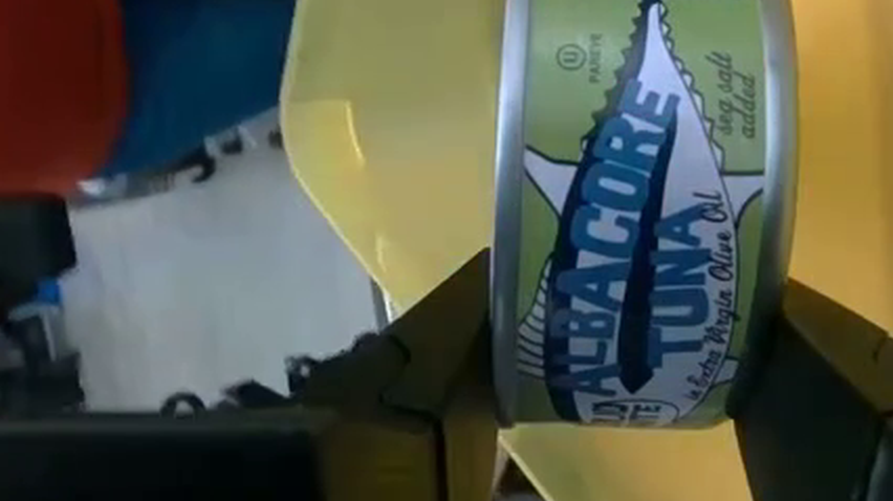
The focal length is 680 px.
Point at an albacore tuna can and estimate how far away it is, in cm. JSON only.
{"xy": [640, 160], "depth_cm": 7.4}
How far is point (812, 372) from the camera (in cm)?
7.1
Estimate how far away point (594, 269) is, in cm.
7.6
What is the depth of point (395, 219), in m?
0.17
